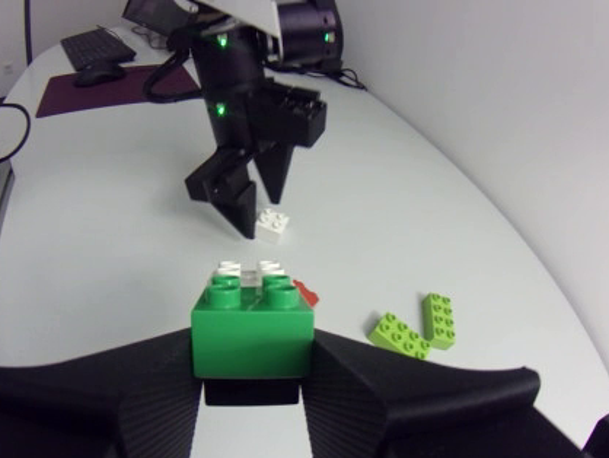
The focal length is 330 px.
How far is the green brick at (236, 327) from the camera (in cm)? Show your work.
Actual size ≈ 3.2 cm
Endpoints: (191, 327), (312, 327)
Apparent size = 312 − 191 = 121 px
Depth = focal length × actual size / apparent size = 330 × 3.2 / 121 = 8.7 cm
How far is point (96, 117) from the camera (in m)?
0.514
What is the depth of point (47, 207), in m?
0.350
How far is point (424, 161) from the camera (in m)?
0.636
